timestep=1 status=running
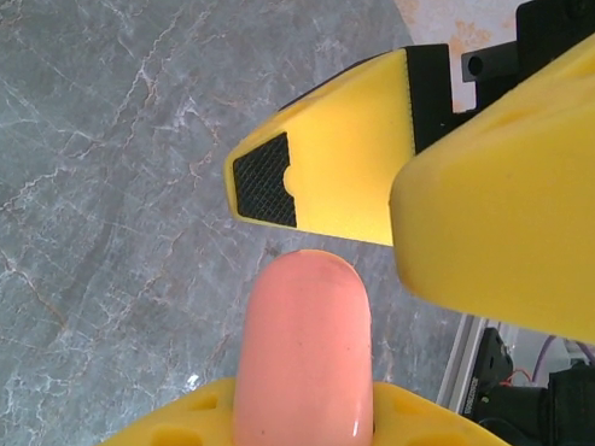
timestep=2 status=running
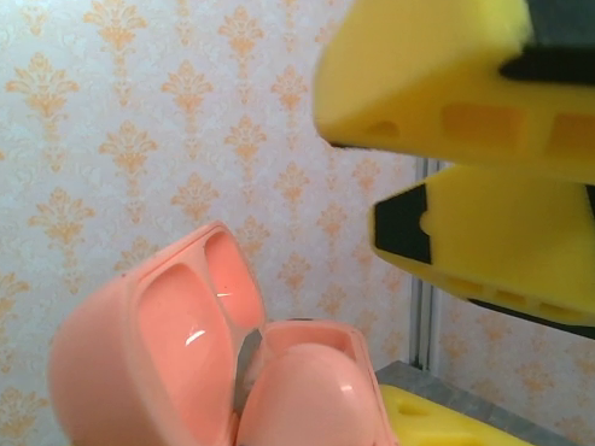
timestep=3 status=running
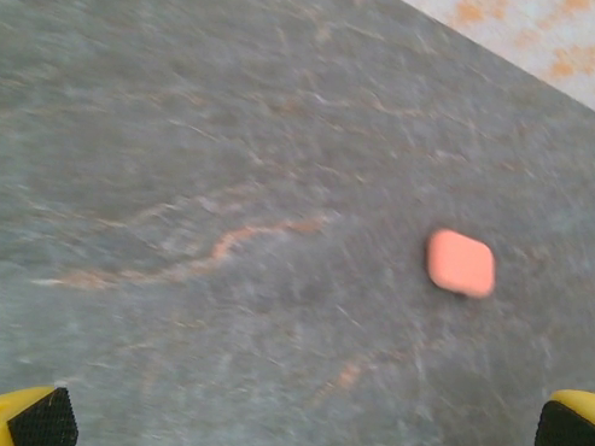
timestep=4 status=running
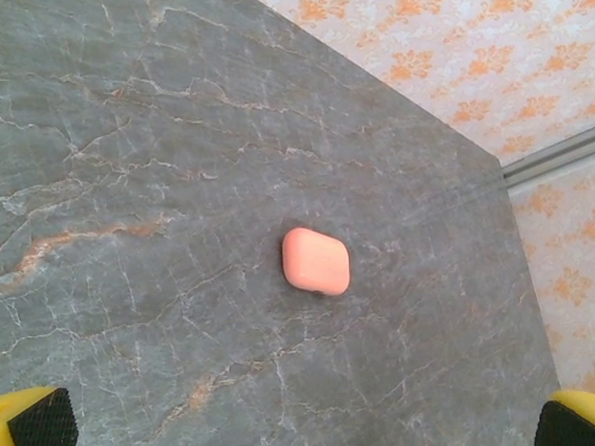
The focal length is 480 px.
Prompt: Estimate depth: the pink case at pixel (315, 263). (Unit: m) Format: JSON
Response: {"result_m": 0.339}

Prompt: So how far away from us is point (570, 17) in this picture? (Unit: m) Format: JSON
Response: {"result_m": 0.497}

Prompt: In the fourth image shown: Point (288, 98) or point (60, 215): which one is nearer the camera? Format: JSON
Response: {"result": "point (60, 215)"}

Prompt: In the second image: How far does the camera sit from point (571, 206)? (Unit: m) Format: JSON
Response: {"result_m": 0.117}

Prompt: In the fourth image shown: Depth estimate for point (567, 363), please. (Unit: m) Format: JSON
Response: {"result_m": 0.679}

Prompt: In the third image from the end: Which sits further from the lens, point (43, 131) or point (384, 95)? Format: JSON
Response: {"result": "point (43, 131)"}

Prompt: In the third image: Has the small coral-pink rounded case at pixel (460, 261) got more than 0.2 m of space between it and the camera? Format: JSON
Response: {"result": true}

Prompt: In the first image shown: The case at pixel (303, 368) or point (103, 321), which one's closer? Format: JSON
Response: {"result": "case at pixel (303, 368)"}

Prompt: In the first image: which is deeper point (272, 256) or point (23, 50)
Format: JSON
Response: {"result": "point (272, 256)"}

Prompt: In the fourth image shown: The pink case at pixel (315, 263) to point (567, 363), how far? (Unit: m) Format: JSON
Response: {"result_m": 0.541}

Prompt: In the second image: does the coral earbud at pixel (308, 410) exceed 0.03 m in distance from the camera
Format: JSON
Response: {"result": true}

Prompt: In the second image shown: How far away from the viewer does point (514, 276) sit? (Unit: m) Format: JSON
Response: {"result_m": 0.113}

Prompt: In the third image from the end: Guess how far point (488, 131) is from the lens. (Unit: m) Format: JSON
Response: {"result_m": 0.064}

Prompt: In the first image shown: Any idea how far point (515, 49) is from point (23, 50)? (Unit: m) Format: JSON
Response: {"result_m": 0.205}

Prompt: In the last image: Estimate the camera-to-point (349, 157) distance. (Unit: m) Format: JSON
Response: {"result_m": 0.453}

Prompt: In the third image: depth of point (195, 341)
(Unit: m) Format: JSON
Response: {"result_m": 0.258}

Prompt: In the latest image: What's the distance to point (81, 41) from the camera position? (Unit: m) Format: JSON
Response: {"result_m": 0.290}

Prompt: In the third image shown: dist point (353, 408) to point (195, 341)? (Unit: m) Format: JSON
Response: {"result_m": 0.110}

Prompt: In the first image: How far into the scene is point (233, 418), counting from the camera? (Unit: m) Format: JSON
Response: {"result_m": 0.066}

